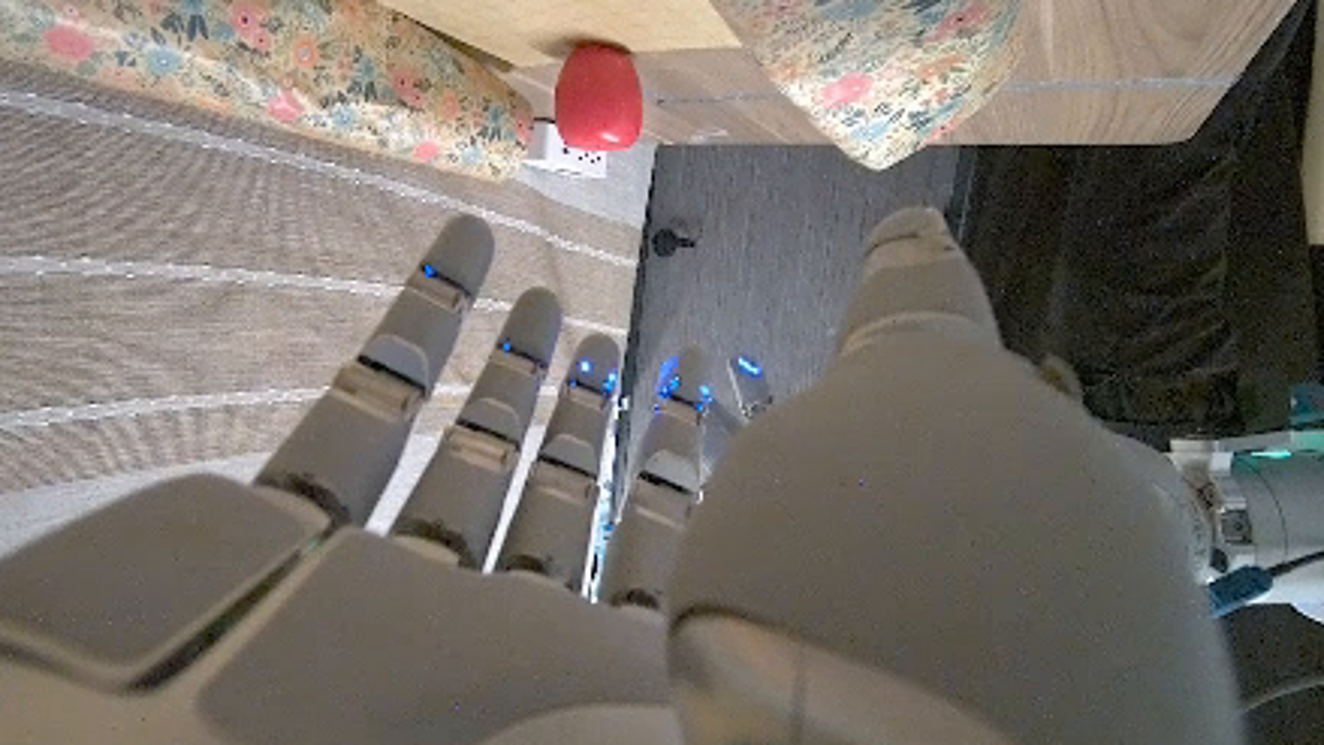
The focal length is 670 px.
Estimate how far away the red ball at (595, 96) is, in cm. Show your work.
Actual span ≈ 6.8 cm
Opposite edges: (556, 96), (640, 96)
Span in pixels = 640 - 556 = 84 px
Distance from the camera = focal length * actual span / span in pixels = 670 * 6.8 / 84 = 54.2 cm
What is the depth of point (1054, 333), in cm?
118.5
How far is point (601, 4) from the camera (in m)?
0.448
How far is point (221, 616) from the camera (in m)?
0.062
